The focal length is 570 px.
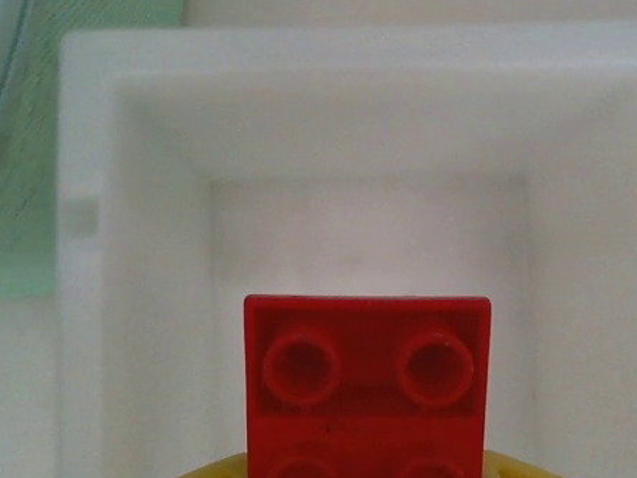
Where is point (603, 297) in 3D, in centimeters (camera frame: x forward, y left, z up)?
(12.3, -6.4, -1.3)

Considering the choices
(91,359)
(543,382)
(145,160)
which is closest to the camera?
(91,359)

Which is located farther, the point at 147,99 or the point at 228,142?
the point at 228,142

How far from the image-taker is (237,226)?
0.177 metres

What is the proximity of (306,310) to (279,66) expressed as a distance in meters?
0.055

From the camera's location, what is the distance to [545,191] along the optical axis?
15.6cm

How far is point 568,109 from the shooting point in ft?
0.395

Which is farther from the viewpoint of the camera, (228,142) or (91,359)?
(228,142)

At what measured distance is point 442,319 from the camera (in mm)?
69

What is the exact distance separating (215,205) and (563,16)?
13.0 cm

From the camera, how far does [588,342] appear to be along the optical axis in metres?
0.131

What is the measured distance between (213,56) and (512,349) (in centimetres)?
12.0

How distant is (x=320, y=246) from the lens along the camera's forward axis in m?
0.176

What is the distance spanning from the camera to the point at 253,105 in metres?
0.117

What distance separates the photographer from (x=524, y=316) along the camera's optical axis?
0.169m

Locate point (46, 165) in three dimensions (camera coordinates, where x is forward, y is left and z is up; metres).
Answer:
(0.123, 0.057, 0.015)

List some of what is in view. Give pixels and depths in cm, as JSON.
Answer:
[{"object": "red brick", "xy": [367, 421], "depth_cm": 6.8}]

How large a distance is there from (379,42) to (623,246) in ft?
0.213
